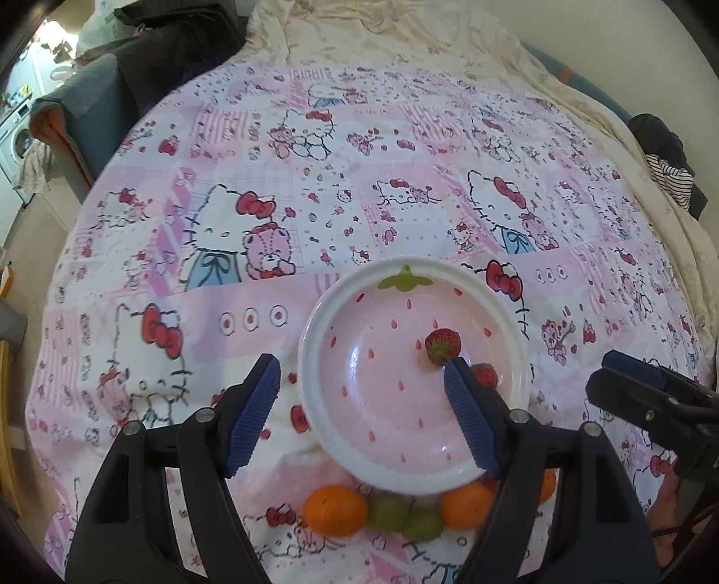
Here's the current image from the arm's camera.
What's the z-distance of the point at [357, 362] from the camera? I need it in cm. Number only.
22.0
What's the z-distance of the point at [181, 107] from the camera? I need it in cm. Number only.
26.5
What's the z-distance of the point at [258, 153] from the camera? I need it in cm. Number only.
29.9
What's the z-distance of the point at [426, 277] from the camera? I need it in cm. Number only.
25.1
